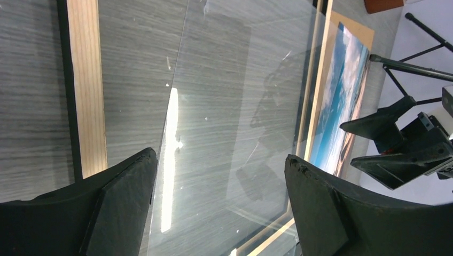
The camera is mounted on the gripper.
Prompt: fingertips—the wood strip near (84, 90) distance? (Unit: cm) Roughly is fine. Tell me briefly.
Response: roughly 9 centimeters

